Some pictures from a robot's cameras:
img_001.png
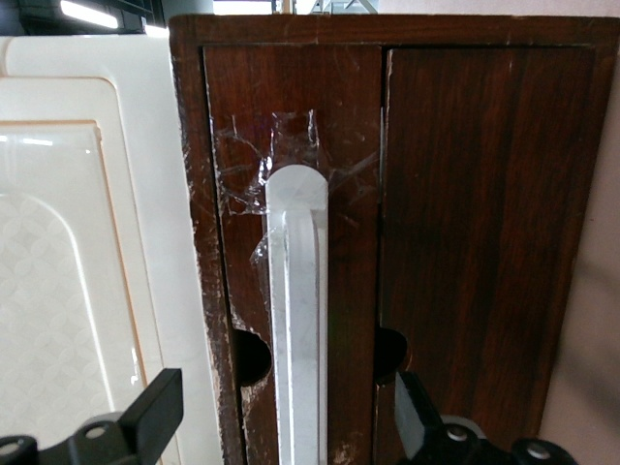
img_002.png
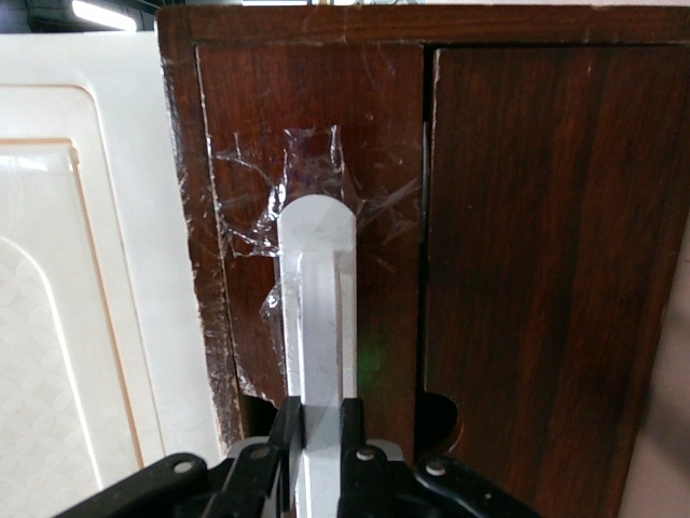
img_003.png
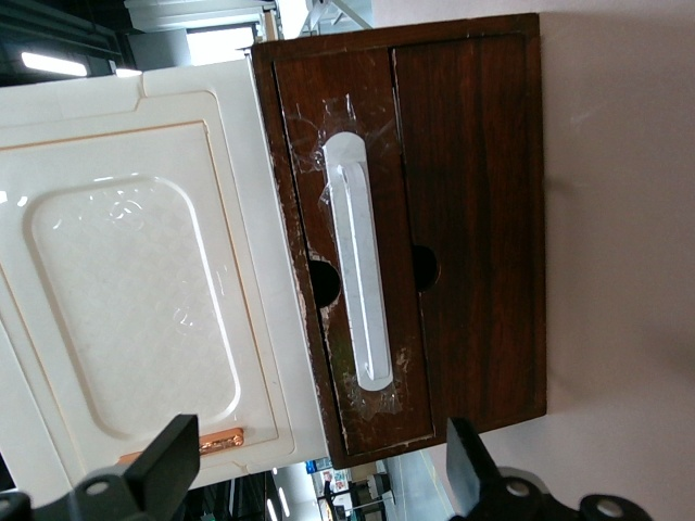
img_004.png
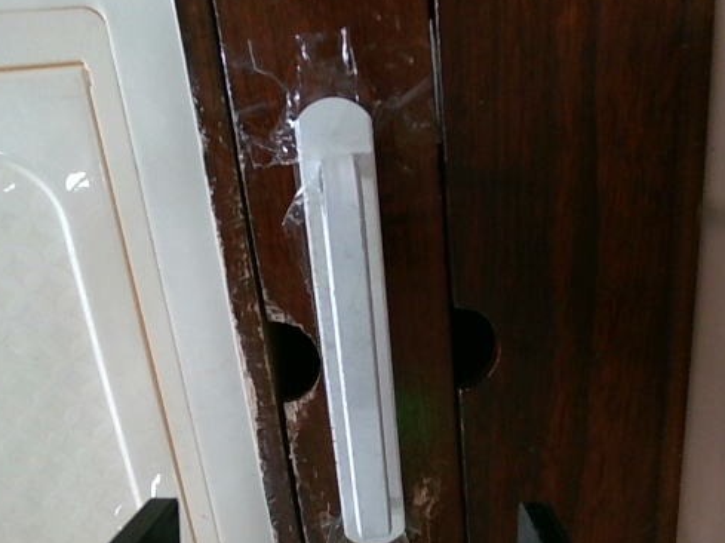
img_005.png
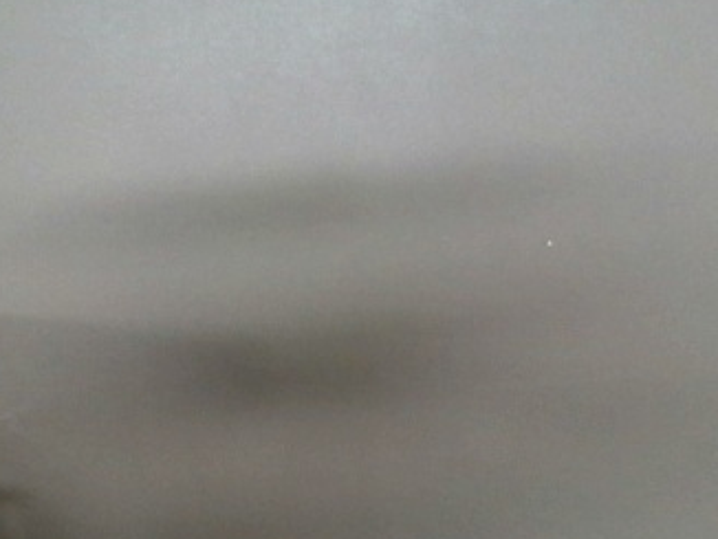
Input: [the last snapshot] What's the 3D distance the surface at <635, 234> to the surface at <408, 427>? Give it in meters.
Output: About 0.168 m
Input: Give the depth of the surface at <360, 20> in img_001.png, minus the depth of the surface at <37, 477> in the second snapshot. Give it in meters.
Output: -0.046 m
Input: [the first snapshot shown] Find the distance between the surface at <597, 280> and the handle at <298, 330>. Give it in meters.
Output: About 0.160 m
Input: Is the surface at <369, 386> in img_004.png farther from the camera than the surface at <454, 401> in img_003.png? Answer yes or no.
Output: No
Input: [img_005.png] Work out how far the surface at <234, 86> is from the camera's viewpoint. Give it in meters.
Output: About 0.451 m
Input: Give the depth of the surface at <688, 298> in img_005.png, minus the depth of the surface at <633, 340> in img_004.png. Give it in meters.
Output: 0.226 m
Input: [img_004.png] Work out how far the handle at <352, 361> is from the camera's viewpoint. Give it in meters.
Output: About 0.223 m
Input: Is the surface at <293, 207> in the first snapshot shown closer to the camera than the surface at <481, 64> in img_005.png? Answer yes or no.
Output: Yes
